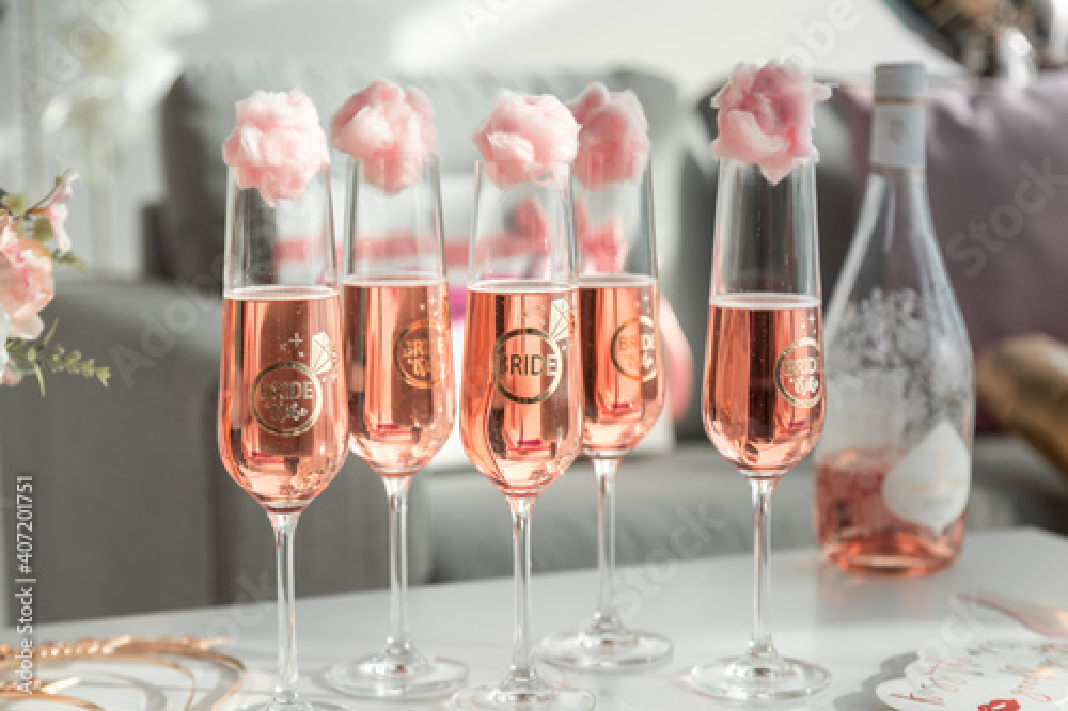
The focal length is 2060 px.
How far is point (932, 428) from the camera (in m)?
1.185
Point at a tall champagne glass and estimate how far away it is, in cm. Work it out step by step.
Pixel: (765, 383)
Opposite edges: (761, 174), (761, 699)
Size in the image = 699 - 174 = 525 px
Real size: about 24.3 cm
Distance = focal length * real size / size in the image = 2060 * 24.3 / 525 = 95.3 cm
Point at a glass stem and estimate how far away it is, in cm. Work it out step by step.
Pixel: (285, 607)
Opposite edges: (283, 513), (287, 703)
Size in the image = sqrt((287 - 283)^2 + (703 - 513)^2) = 190 px
Real size: about 8.3 cm
Distance = focal length * real size / size in the image = 2060 * 8.3 / 190 = 90.0 cm
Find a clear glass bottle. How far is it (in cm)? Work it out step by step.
Pixel: (893, 368)
Opposite edges: (893, 573), (898, 65)
Size in the image = sqrt((898 - 893)^2 + (573 - 65)^2) = 508 px
Real size: about 29.5 cm
Distance = focal length * real size / size in the image = 2060 * 29.5 / 508 = 119.6 cm
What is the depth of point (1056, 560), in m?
1.202
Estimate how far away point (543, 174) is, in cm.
89.1
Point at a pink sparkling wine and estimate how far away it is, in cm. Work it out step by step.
Pixel: (283, 393)
Opposite edges: (280, 287), (285, 509)
Size in the image = sqrt((285 - 280)^2 + (509 - 287)^2) = 222 px
Real size: about 9.5 cm
Distance = focal length * real size / size in the image = 2060 * 9.5 / 222 = 88.2 cm
